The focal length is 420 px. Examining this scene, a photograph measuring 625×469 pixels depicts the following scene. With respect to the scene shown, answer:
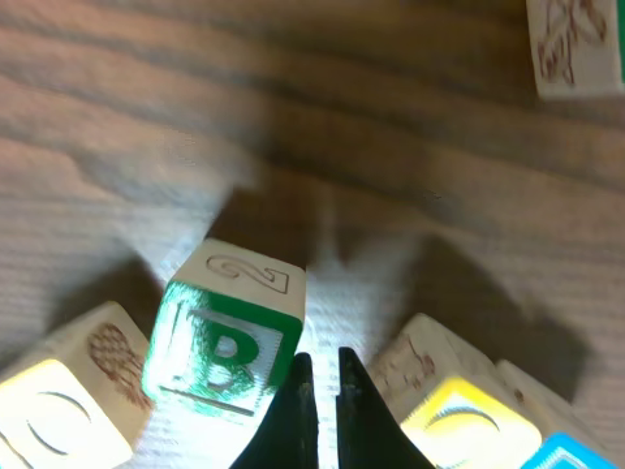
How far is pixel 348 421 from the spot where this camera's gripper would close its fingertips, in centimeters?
3.1

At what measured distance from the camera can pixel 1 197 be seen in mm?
112

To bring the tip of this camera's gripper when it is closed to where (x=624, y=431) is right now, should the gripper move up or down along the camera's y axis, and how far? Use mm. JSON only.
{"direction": "down", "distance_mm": 29}

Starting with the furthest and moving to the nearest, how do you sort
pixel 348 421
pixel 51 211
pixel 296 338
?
pixel 51 211 → pixel 296 338 → pixel 348 421

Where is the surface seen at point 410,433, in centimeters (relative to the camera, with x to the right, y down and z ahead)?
(2.3, 4.6, 9.7)

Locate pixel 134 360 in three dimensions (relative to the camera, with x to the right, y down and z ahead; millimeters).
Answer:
(-48, 34, 114)

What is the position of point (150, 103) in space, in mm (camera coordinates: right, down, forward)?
(-41, -33, 106)

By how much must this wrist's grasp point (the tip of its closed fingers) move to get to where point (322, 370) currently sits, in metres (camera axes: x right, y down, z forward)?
(0.003, 0.007, 0.032)

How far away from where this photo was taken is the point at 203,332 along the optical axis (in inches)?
3.57

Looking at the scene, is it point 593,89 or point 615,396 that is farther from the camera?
point 615,396

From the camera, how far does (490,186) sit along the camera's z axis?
4.42 inches

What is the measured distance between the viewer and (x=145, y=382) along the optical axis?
94 mm

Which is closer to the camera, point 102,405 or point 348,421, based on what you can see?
point 348,421

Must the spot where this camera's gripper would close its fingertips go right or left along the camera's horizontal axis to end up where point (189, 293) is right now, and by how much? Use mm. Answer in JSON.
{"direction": "left", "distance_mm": 26}

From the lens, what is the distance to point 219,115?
0.107m

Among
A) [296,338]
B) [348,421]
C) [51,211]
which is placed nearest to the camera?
[348,421]

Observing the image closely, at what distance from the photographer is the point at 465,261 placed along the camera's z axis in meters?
0.118

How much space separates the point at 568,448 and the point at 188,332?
9.6cm

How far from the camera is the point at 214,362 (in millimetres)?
92

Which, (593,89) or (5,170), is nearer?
(593,89)

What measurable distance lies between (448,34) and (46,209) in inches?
4.48

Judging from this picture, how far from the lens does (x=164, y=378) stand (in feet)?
0.305

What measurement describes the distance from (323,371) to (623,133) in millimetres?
104

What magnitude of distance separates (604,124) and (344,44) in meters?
0.070

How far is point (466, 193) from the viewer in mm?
113

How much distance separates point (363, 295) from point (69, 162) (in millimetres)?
87

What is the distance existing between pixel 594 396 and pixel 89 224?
0.158m
